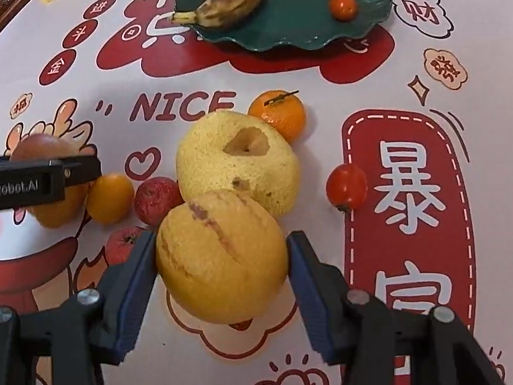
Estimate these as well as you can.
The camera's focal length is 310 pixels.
(1) If a laser dot intended for the small orange-red tomato seen at (346, 184) fell on the yellow fruit seen at (222, 252), would the dot be off to the right or left of where it should be?
Solution: left
(2) I want a half-size crop that includes the apple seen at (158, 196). Which half do I discard, left or right?
Solution: right
(3) If I poke the small orange-red tomato seen at (346, 184) on its right side, will it slide toward the centre of the photo?
Solution: yes
(4) In an upside-down mirrored copy of this picture, flipped only top to bottom, which half holds the apple: left or right?
Solution: left
